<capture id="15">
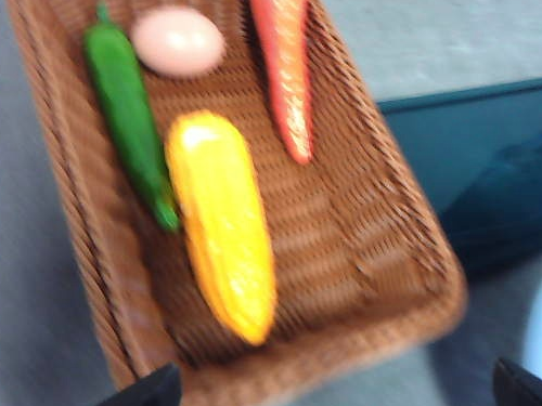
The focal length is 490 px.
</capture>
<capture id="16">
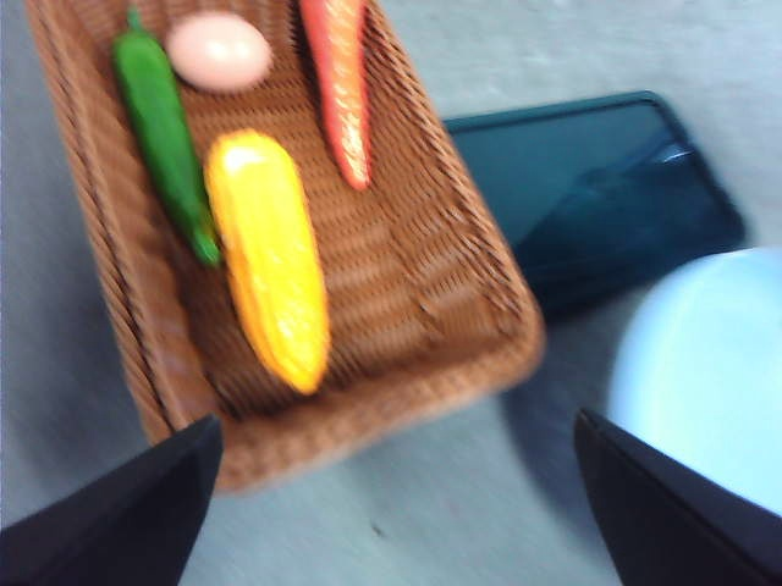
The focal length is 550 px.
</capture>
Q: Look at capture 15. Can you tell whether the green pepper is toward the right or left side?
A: left
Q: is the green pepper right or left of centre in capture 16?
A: left
